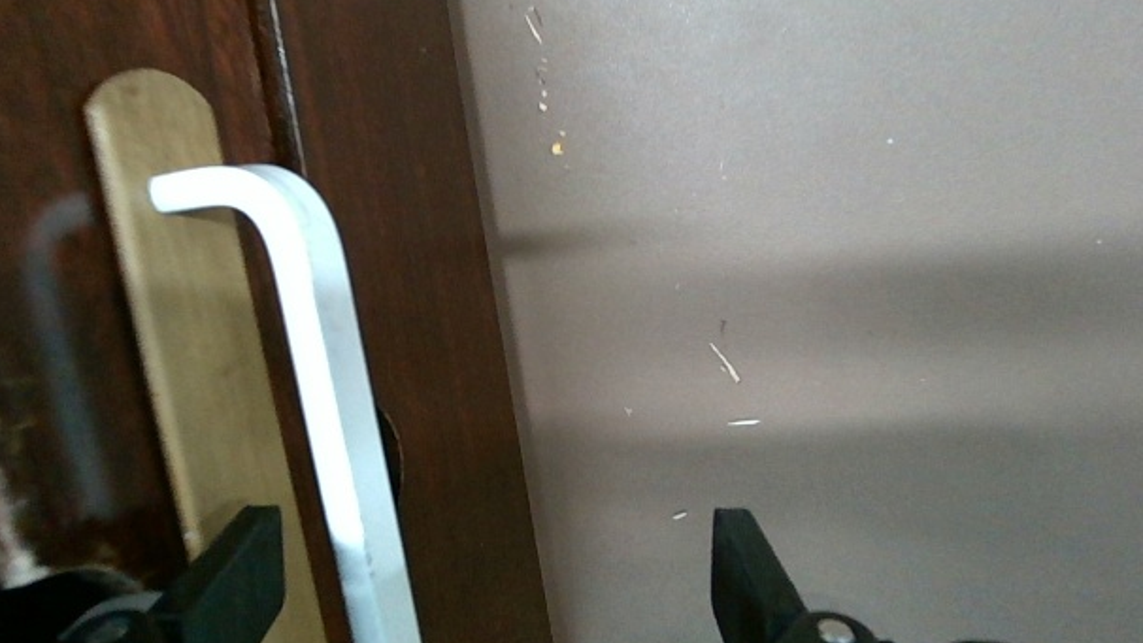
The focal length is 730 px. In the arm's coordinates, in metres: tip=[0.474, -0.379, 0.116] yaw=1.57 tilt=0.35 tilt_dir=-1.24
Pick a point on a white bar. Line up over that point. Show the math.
White bar: pixel (344, 395)
Spot straight below the gripper: (624, 348)
Error right in the image: about -0.019 m
Error up in the image: about 0.040 m, ignoring height (the point only appears below the landing spot because of the viewpoint)
Image right, in the arm's axes = (cos(yaw), sin(yaw)) = (cos(1.57), sin(1.57)) = (0.001, 1.000)
Image up, in the arm's axes = (-sin(yaw), cos(yaw)) = (-1.000, 0.001)
Move = error right * image right + error up * image up = -0.019 * (0.001, 1.000) + 0.040 * (-1.000, 0.001) = (-0.040, -0.019) m
Goal = tip + move = (0.474, -0.379) + (-0.040, -0.019) = (0.434, -0.398) m
Distance to move = sqrt((-0.040)^2 + (-0.019)^2) = 0.044 m
Already lined up (within 0.02 m)? 0.044 >= 0.02, so no
